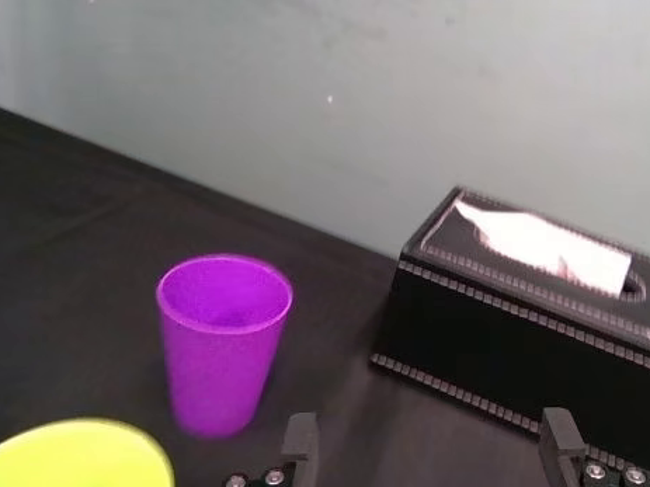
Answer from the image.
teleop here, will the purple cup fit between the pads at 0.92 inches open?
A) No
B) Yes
A
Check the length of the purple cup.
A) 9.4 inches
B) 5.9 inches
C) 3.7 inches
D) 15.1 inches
C
